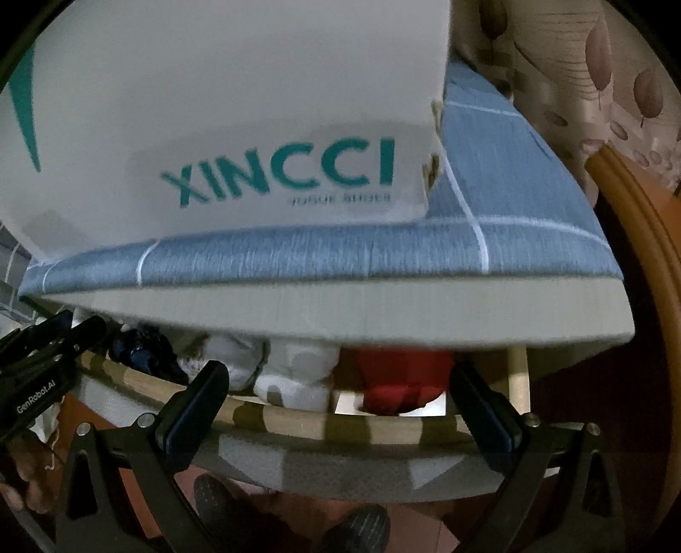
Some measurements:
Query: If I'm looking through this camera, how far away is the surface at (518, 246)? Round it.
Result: 8 centimetres
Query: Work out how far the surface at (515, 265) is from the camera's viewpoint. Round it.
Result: 7 centimetres
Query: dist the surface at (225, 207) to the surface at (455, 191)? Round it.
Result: 9 centimetres
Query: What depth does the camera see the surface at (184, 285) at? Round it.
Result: 9 centimetres
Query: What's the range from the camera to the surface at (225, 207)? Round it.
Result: 8 centimetres
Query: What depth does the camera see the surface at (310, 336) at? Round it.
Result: 8 centimetres
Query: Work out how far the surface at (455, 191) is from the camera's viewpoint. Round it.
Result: 9 centimetres
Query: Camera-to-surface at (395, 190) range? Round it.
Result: 7 centimetres
